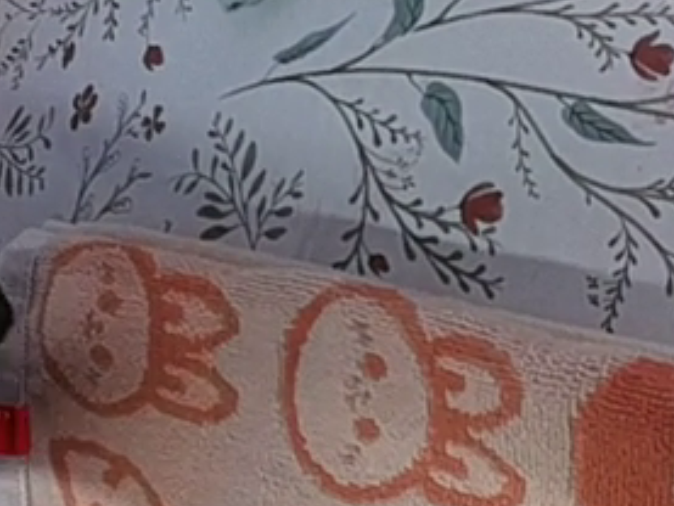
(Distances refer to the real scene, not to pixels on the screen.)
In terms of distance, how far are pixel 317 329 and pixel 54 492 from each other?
0.365 ft

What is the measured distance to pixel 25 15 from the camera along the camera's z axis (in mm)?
348

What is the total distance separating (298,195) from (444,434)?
86mm

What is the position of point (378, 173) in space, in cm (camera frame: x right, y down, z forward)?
(1.1, -2.0, 21.3)

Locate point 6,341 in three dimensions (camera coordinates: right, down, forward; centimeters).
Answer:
(-10.1, 2.8, 24.0)

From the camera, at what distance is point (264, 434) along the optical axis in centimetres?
19.8

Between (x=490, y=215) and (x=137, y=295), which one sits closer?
(x=490, y=215)

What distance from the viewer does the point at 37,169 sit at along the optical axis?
1.017 ft

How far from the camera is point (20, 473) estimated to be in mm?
250

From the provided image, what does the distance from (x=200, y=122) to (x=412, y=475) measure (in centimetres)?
13.6

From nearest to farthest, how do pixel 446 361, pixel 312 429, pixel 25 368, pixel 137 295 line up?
pixel 446 361
pixel 312 429
pixel 137 295
pixel 25 368

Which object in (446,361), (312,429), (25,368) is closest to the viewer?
(446,361)

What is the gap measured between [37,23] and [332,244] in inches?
8.01

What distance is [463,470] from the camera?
166mm

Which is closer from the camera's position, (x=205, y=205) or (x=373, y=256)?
(x=373, y=256)

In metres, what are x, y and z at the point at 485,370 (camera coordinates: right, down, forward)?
(0.029, 0.024, 0.162)

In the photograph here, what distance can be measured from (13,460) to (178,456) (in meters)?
0.077

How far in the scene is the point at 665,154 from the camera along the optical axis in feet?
0.554

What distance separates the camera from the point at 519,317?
16.9 cm

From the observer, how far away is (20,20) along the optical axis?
13.76 inches

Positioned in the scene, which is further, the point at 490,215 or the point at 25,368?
the point at 25,368

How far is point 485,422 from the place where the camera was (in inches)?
6.38

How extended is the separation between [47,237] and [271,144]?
7.4 centimetres
